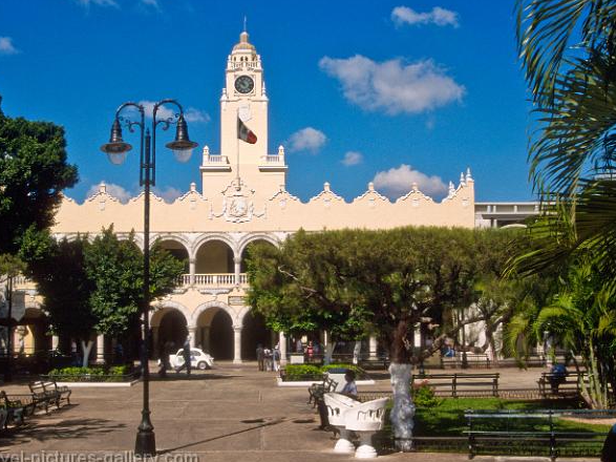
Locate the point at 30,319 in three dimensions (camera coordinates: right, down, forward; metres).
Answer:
(-10.73, 3.43, 29.98)

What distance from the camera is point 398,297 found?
562 inches

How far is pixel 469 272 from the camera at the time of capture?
14458 mm

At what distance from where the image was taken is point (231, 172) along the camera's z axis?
45.2 m

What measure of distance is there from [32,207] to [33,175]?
1.30m

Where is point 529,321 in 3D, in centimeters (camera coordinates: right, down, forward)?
(467, 192, 1671)

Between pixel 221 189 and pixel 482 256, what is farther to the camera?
pixel 221 189

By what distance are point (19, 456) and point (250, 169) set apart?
1367 inches

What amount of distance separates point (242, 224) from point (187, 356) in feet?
38.2

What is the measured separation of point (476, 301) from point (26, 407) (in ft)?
29.8

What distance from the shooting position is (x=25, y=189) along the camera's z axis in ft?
84.7

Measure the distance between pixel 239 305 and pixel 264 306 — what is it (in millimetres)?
15983

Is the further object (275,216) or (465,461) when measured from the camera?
(275,216)

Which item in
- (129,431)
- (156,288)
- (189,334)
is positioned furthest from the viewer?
(189,334)

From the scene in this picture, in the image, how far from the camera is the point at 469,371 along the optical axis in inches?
1334

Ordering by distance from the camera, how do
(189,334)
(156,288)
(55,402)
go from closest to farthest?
(55,402), (156,288), (189,334)

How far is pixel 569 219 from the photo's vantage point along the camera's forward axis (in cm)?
572

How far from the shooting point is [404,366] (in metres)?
12.3

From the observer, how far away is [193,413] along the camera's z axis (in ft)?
55.3

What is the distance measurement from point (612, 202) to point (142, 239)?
33.0 meters

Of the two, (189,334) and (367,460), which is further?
(189,334)

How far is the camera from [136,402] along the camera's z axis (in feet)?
62.8

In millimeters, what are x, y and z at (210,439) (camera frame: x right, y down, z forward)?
(-1638, 3496, 13086)
